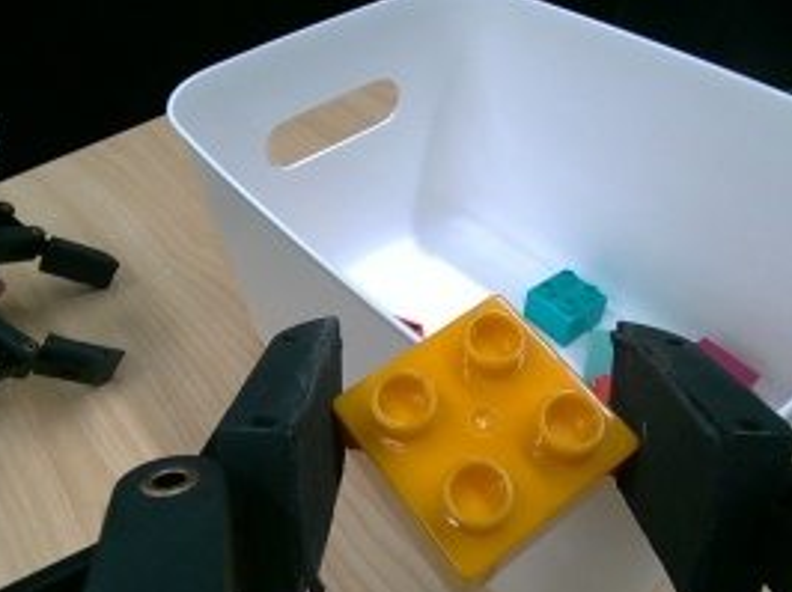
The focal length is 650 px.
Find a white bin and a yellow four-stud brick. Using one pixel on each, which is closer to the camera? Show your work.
White bin: pixel (748, 174), depth ≈ 26.8 cm
Yellow four-stud brick: pixel (480, 429), depth ≈ 9.5 cm
Depths: 9.5 < 26.8
Closer: yellow four-stud brick
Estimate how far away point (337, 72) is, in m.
0.318
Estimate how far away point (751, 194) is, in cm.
27.0
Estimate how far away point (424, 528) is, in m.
0.088
